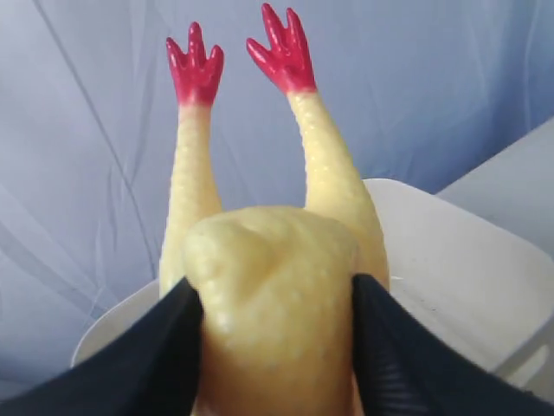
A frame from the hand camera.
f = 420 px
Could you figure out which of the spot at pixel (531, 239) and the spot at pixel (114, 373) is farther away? spot at pixel (531, 239)
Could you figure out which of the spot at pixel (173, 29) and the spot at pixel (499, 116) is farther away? spot at pixel (499, 116)
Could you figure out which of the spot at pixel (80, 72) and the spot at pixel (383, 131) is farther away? spot at pixel (383, 131)
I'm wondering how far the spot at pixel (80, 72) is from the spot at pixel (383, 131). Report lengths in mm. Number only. 466
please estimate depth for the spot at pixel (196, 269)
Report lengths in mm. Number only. 100
